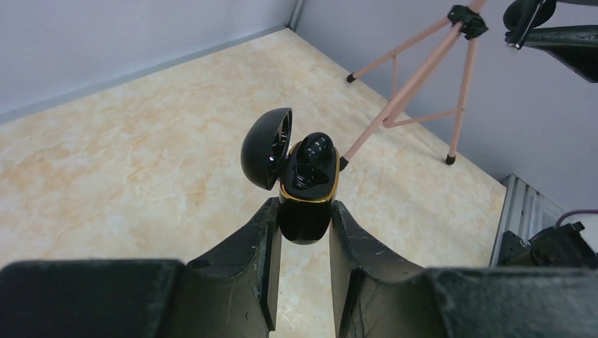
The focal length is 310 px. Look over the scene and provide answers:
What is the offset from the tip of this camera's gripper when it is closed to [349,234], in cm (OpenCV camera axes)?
(1.4, 0.2, -5.2)

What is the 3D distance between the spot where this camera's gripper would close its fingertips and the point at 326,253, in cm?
33.3

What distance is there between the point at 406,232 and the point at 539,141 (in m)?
0.438

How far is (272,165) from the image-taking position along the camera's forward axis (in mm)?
112

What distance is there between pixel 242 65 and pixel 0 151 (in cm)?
43.5

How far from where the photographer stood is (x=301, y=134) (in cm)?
60.3

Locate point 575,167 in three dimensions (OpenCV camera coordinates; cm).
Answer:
(62.0, -0.4, 68.6)

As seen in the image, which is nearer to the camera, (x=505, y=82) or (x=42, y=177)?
(x=42, y=177)

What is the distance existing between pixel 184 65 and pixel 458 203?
24.87 inches

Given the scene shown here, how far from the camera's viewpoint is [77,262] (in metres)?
0.035

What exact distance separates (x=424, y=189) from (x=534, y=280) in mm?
634

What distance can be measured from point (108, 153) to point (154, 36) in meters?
0.257

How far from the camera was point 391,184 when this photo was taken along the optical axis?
601 millimetres

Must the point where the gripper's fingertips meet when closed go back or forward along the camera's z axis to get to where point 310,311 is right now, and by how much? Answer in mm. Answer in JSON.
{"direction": "forward", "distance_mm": 253}

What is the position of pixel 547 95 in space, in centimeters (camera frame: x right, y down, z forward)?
(52.5, -15.9, 64.8)

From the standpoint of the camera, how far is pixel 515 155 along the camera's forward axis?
74.6cm

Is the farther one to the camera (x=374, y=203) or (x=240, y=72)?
(x=240, y=72)

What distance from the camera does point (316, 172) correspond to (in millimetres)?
120

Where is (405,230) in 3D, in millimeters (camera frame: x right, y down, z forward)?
(182, 110, 542)

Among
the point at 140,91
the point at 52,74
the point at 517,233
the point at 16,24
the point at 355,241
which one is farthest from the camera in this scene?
the point at 517,233

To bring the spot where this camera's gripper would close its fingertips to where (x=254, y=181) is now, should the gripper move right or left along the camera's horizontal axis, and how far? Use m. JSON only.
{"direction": "left", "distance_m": 0.018}

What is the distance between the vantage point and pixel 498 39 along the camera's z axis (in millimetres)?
647

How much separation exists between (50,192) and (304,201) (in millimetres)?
422

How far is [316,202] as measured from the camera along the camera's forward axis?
114mm

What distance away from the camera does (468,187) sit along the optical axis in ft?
2.227

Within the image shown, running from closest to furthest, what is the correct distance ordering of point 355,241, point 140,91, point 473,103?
point 355,241
point 140,91
point 473,103

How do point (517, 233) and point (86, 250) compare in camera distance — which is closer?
point (86, 250)
